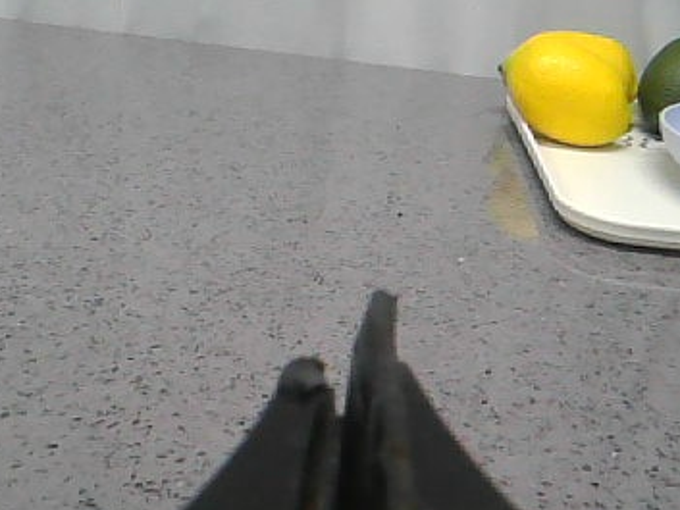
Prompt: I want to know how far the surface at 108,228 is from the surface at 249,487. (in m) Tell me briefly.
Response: The real-world distance between the surface at 108,228 and the surface at 249,487 is approximately 0.34 m.

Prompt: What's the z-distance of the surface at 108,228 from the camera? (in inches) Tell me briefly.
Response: From the lens, the surface at 108,228 is about 16 in away.

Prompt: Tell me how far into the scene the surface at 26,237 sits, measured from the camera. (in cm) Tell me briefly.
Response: Along the camera's viewing axis, the surface at 26,237 is 39 cm out.

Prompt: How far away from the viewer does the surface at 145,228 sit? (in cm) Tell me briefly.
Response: Relative to the camera, the surface at 145,228 sits at a depth of 41 cm.

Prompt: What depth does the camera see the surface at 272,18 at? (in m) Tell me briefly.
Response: The distance between the lens and the surface at 272,18 is 0.77 m.

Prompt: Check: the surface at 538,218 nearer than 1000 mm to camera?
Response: Yes.

